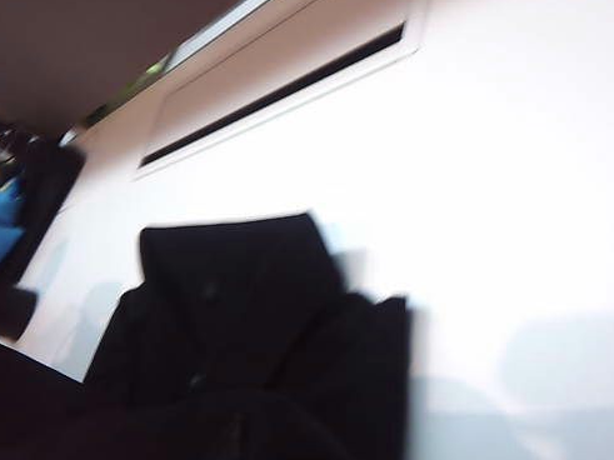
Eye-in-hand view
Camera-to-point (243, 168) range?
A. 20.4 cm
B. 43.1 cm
B.
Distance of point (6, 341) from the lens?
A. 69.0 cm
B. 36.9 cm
A.
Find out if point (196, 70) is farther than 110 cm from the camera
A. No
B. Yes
A.
